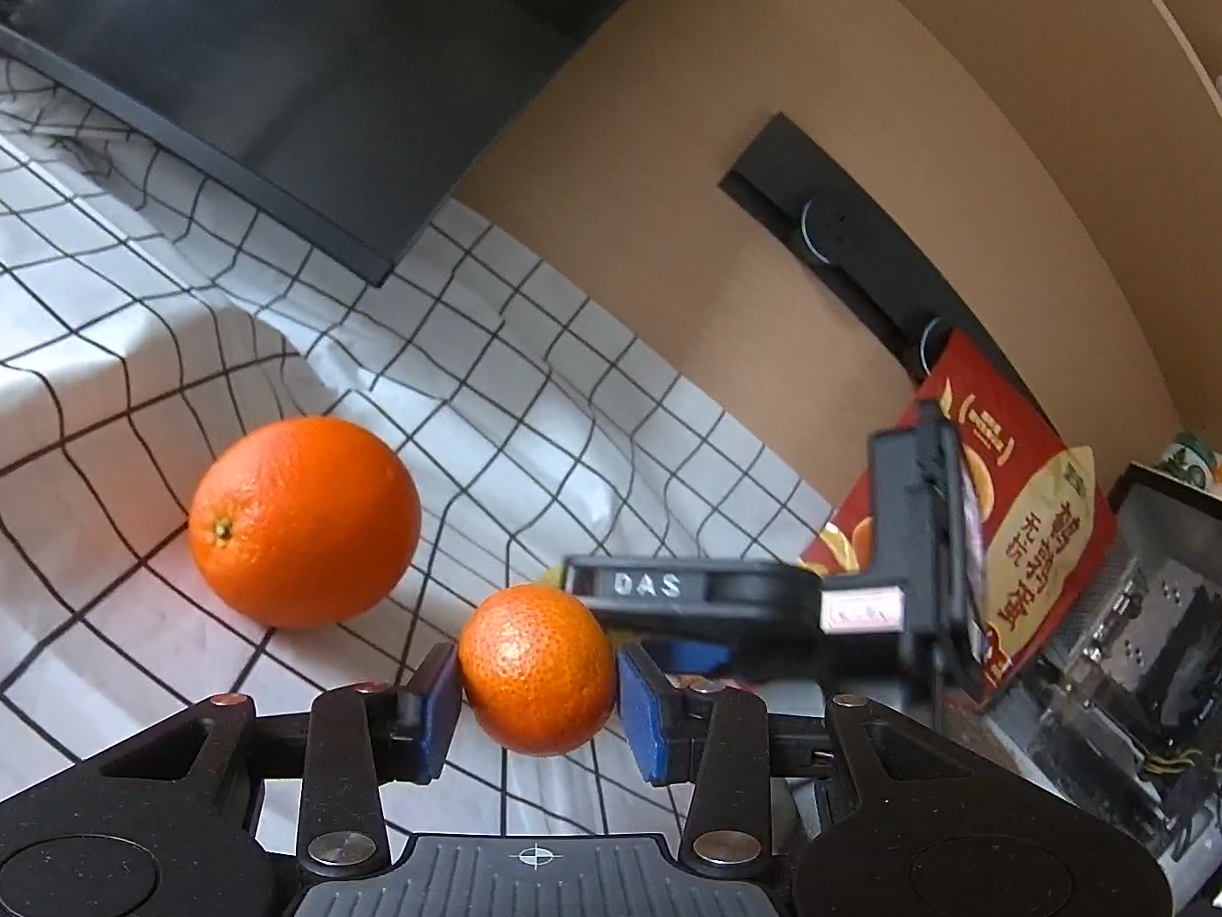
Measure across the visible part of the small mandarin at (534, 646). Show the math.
Real size ≈ 3.8 cm
Edges: (528, 583), (546, 756)
Apparent size = sqrt((546 - 528)^2 + (756 - 583)^2) = 174 px
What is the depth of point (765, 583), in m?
0.184
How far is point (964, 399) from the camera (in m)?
0.439
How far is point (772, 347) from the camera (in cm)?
49.8
